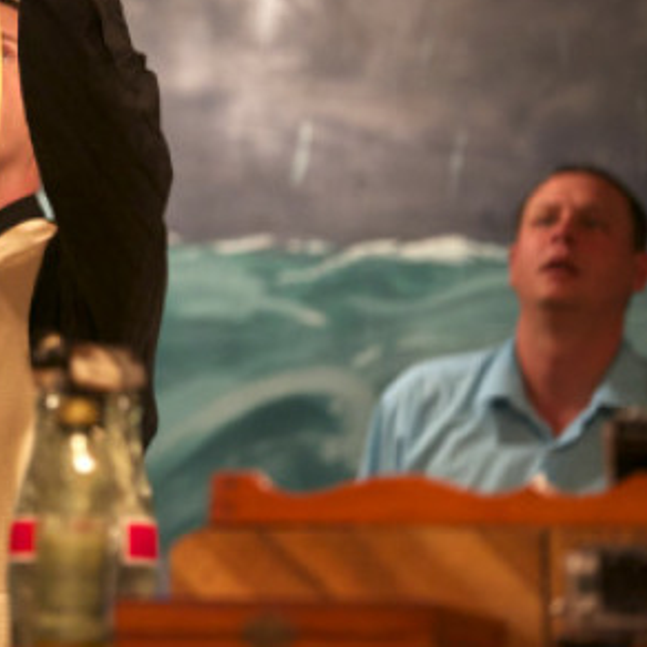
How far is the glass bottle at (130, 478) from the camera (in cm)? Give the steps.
Edge pixels: (98, 346), (151, 596)
True size ≈ 18.9 cm
Size in the image = sqrt((151 - 98)^2 + (596 - 346)^2) = 256 px
Focal length ≈ 4480 px
Depth = focal length * true size / size in the image = 4480 * 18.9 / 256 = 330.8 cm
